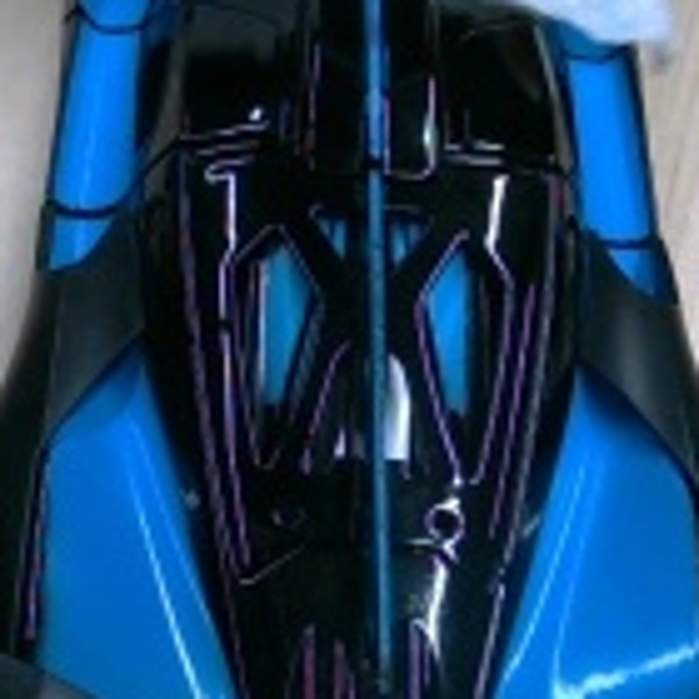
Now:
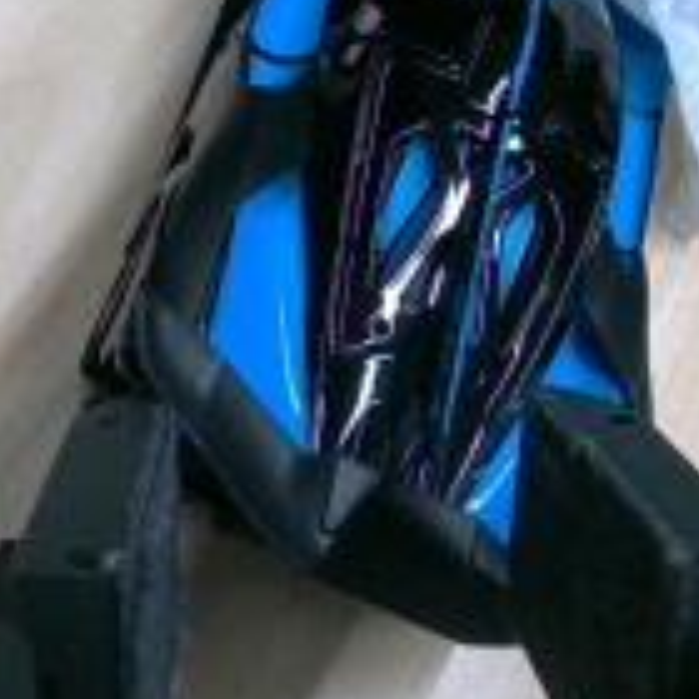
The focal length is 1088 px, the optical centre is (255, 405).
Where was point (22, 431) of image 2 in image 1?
out of view
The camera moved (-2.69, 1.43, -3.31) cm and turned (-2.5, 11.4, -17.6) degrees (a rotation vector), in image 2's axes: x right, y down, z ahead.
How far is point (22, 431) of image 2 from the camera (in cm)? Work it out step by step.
In image 1: out of view, so can't triangulate
Depth ≈ 13.0 cm
